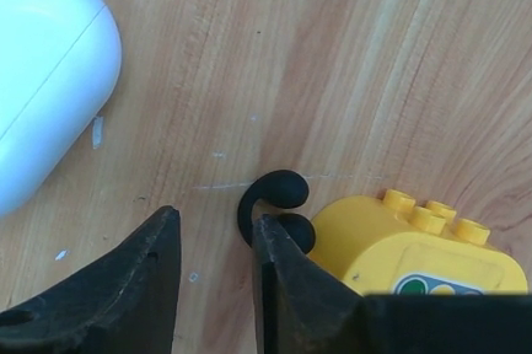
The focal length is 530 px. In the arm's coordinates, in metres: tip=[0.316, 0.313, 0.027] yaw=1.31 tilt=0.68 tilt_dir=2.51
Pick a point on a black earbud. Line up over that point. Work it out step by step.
Black earbud: at (281, 189)
Spot straight below the gripper: (206, 210)
Error right in the picture ≈ 0.022 m
Error up in the picture ≈ 0.006 m
Picture right, in the arm's axes = (cos(yaw), sin(yaw)) = (cos(1.31), sin(1.31)) = (0.258, 0.966)
Picture up, in the arm's axes = (-sin(yaw), cos(yaw)) = (-0.966, 0.258)
Move = error right × picture right + error up × picture up = 0.022 × (0.258, 0.966) + 0.006 × (-0.966, 0.258) = (0.000, 0.023) m
Goal = tip + move = (0.316, 0.313) + (0.000, 0.023) = (0.316, 0.336) m
Distance to move = √(0.000² + 0.023²) = 0.023 m
Lined up before moving (within 0.02 m)? 0.023 ≥ 0.02, so no
